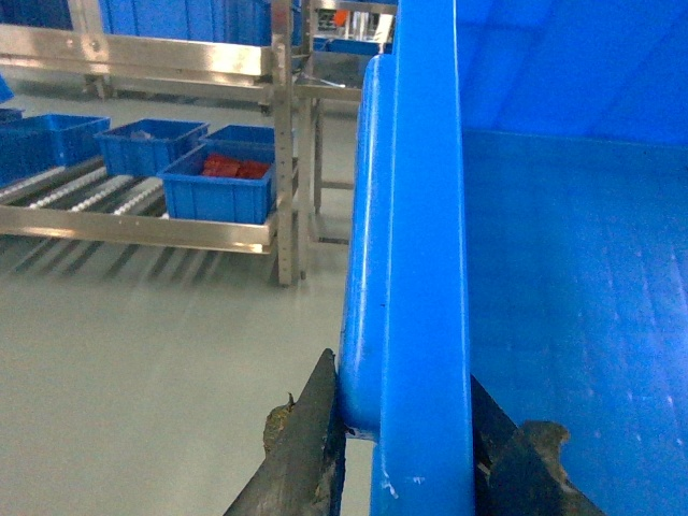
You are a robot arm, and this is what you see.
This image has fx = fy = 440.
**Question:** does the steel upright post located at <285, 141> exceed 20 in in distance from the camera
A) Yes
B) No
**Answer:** A

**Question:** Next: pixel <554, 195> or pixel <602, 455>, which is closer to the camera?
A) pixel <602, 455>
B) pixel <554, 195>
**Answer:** A

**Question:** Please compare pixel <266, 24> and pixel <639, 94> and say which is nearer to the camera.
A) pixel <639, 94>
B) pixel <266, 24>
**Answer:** A

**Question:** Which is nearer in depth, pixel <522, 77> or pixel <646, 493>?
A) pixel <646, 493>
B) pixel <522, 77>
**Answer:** A

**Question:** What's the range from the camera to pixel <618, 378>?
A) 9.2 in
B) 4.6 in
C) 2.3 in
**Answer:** A

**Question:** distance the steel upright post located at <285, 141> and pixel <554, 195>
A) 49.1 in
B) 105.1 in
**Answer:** A

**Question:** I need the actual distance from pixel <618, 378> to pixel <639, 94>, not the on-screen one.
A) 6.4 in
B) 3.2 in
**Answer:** A

